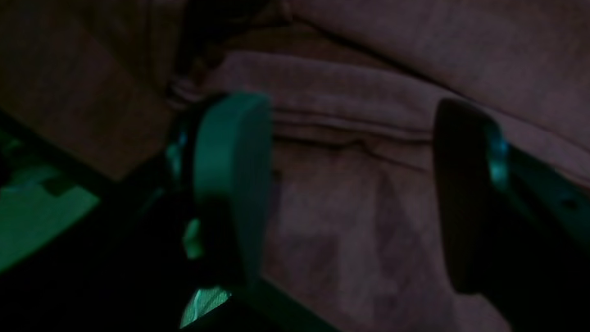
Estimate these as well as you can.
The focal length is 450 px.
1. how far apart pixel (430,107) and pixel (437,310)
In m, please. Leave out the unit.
0.087
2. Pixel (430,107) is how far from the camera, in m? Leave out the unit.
0.185
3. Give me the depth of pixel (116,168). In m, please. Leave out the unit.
0.233
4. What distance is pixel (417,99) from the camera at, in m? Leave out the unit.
0.187
